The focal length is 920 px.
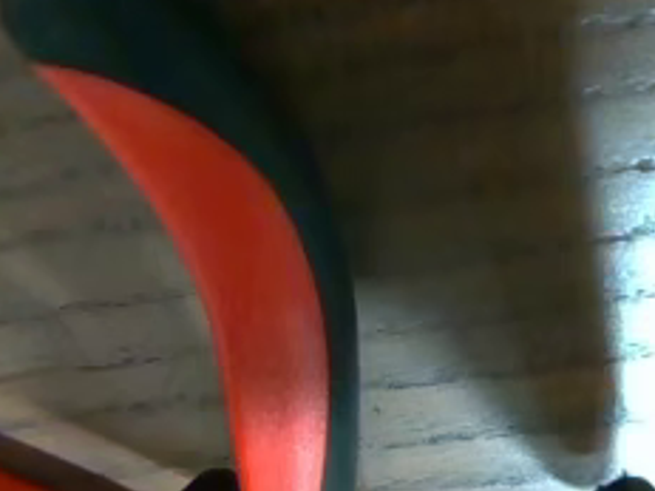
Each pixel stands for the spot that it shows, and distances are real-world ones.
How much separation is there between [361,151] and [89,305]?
0.104 feet

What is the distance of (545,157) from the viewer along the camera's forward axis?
0.263 feet

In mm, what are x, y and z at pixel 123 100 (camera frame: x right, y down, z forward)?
(-16, -12, 76)

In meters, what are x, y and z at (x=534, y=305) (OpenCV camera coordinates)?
(0.020, 0.006, 0.088)

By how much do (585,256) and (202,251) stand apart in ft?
0.12

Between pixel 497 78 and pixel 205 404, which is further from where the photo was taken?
pixel 205 404

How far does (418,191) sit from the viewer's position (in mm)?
83

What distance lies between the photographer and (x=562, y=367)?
0.09 m

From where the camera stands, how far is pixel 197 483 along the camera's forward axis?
9.0 cm

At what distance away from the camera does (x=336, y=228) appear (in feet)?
0.28

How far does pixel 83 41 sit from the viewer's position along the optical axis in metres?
0.07

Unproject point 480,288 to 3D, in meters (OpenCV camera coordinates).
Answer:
(0.015, 0.004, 0.088)

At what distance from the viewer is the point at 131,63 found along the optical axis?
7.5 cm

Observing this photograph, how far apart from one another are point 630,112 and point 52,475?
7.3 cm

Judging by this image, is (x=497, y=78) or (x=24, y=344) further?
(x=24, y=344)

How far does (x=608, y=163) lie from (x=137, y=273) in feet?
0.15

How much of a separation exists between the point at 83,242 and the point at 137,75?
2.1 centimetres

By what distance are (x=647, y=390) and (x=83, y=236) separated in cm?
5.8

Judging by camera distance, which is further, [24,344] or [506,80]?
[24,344]

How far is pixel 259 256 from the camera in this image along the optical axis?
0.08 m

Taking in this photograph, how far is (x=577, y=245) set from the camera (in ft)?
0.28
